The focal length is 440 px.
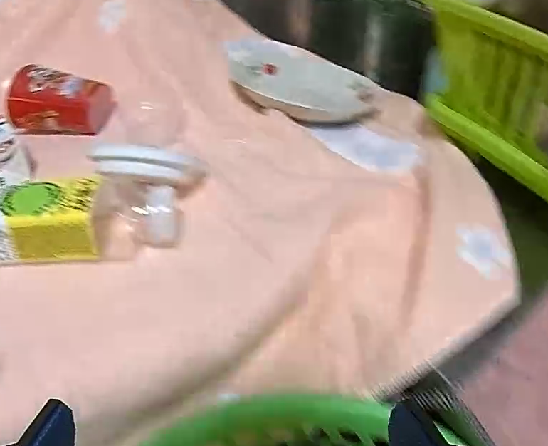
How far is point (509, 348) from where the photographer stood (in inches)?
9.91

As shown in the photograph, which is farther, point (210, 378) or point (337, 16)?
point (337, 16)

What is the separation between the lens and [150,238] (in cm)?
29.2

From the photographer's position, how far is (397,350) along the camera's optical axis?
10.07 inches

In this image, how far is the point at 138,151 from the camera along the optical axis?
0.961 ft

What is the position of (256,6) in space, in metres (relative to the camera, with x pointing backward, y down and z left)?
(-0.705, -0.382, 0.021)

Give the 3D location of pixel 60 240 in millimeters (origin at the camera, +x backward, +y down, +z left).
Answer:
(-267, 9, 141)

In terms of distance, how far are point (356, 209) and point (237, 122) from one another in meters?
0.195

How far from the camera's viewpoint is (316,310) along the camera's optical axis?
0.288 metres

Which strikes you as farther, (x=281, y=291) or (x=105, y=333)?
(x=281, y=291)

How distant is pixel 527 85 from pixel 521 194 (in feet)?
0.417

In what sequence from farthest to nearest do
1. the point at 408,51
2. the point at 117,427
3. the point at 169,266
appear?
the point at 408,51 > the point at 169,266 > the point at 117,427

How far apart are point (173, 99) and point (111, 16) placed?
0.161m

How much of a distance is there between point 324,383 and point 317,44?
20.81 inches

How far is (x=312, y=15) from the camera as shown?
61.3 centimetres

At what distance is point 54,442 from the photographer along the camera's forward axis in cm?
8.6

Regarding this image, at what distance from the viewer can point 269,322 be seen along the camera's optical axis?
0.271 meters

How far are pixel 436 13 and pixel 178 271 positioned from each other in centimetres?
35.4

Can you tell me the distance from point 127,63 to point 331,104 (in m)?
0.251

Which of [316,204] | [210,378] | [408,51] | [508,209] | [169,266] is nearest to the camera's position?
[210,378]

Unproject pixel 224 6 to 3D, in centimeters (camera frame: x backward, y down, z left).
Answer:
(-63.6, -34.7, 6.9)

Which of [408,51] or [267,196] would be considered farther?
[408,51]

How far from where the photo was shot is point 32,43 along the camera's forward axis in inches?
19.01
